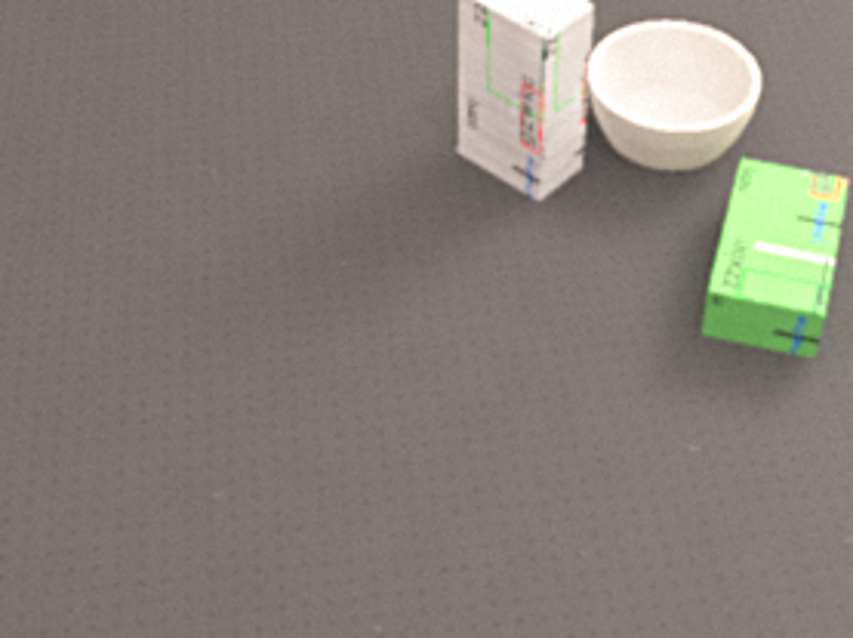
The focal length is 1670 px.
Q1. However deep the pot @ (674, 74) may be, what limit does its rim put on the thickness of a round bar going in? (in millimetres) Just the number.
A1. 95

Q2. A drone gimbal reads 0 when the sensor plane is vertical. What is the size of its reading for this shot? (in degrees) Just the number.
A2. 47

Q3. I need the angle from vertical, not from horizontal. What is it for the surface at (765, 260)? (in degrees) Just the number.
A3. 90

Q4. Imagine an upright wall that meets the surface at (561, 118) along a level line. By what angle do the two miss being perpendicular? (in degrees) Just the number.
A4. 90

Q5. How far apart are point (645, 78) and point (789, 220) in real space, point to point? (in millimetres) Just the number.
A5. 170

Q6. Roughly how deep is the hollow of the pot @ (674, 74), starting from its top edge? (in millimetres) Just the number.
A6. 40

